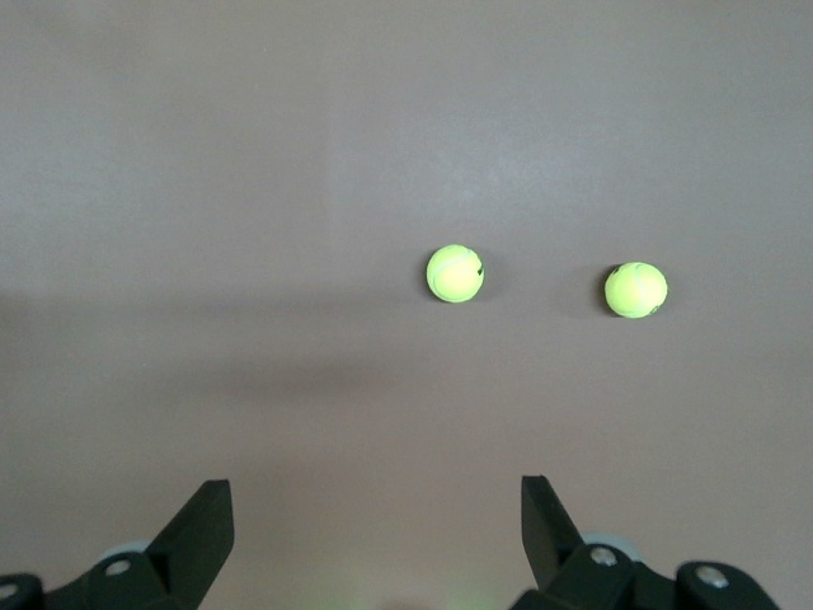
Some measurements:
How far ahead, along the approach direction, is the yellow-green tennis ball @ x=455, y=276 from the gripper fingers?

399 millimeters.

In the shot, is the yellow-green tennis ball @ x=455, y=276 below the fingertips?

No.

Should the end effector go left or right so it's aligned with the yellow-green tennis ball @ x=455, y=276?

Right.

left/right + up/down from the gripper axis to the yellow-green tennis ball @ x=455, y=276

66 millimeters to the right / 48 millimeters up.

